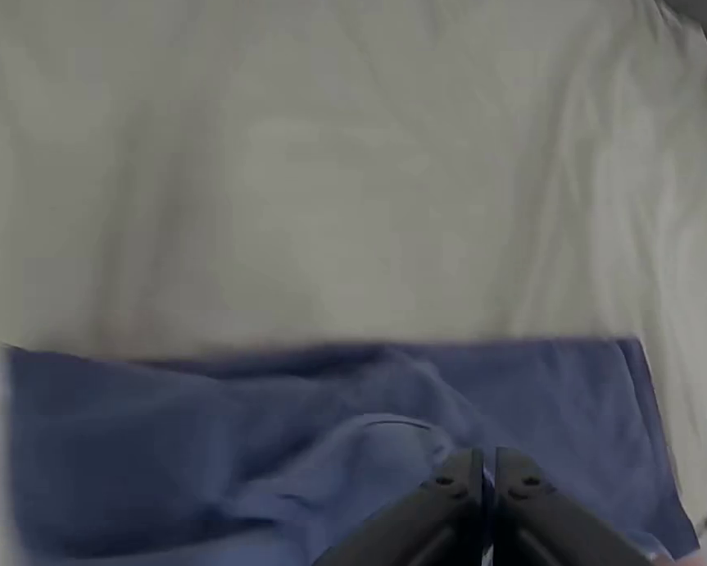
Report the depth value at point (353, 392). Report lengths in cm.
24.0 centimetres
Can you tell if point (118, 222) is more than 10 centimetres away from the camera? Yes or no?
Yes
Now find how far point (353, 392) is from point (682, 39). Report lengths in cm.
87.7 centimetres
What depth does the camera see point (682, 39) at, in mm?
630 millimetres
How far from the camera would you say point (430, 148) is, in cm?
33.7 centimetres
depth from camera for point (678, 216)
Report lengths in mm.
441 millimetres
